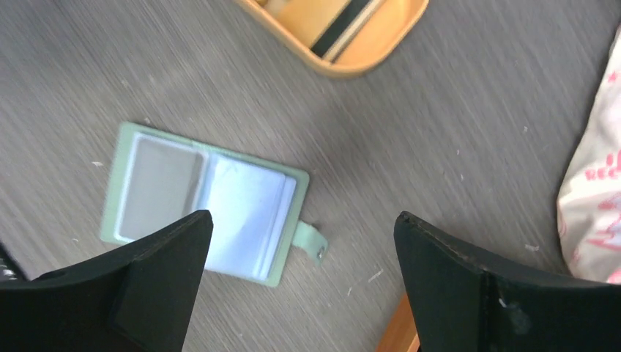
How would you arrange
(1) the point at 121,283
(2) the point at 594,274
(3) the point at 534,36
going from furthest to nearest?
(3) the point at 534,36 > (2) the point at 594,274 > (1) the point at 121,283

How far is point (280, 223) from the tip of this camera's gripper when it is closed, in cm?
11.8

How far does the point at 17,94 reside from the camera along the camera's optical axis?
260 mm

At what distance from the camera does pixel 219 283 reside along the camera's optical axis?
10.98 inches

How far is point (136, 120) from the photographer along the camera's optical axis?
0.859 feet

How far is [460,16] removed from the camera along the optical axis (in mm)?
248

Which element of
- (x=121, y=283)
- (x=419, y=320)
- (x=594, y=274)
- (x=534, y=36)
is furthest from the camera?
(x=534, y=36)

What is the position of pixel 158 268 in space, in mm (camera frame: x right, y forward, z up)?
(-46, 98, -27)

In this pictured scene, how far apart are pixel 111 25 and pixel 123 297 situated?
0.257 m

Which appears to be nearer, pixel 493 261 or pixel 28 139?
pixel 493 261

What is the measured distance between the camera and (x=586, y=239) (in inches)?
8.96

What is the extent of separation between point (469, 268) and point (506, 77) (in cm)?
23.4

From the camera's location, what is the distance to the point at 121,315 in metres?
0.079

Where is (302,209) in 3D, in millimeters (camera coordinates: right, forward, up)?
(-4, 270, -25)

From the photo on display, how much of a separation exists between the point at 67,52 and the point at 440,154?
31.7 cm

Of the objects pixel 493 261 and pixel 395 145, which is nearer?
pixel 493 261

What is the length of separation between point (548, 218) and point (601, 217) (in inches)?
1.68

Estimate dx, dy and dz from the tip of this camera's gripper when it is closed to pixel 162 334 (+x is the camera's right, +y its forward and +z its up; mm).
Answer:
(-43, -49, -31)

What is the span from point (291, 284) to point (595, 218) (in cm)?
23.8

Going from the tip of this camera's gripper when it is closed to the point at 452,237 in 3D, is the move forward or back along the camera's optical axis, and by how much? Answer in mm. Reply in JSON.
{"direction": "back", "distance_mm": 43}

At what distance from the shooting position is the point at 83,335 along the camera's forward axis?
6.5 cm

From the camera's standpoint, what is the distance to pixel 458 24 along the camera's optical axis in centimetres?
24.9

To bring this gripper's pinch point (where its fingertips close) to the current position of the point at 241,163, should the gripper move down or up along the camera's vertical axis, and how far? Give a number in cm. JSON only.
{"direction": "up", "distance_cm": 3.1}

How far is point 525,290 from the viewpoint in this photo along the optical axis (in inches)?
2.39

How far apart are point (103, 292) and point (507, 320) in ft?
0.291

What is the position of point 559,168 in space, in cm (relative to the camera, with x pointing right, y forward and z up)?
(21.1, 26.2, 1.0)

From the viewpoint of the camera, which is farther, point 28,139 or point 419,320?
point 28,139
